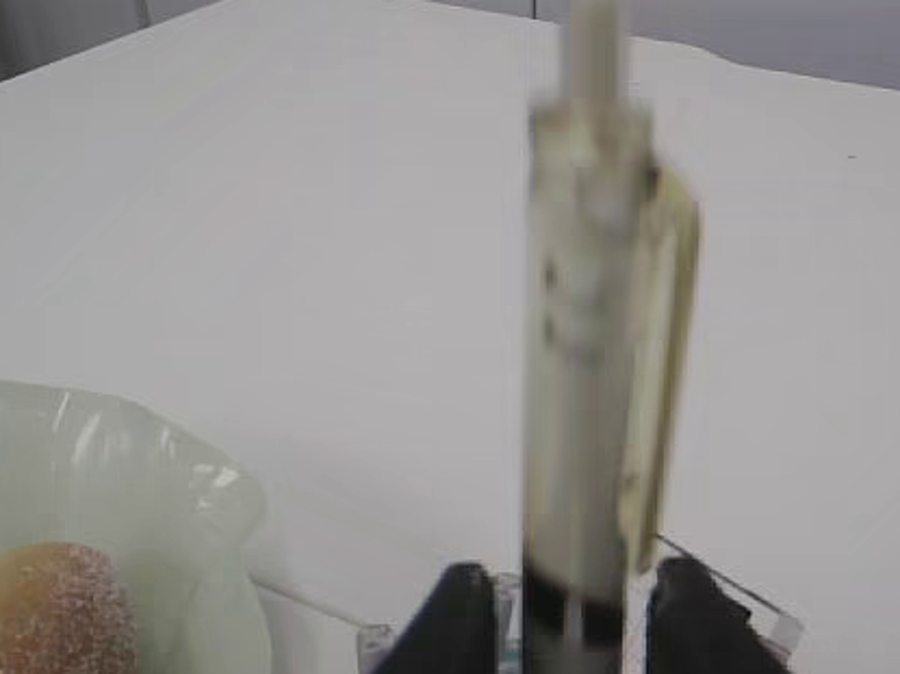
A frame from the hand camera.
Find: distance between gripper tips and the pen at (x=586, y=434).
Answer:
Distance is 2.9cm.
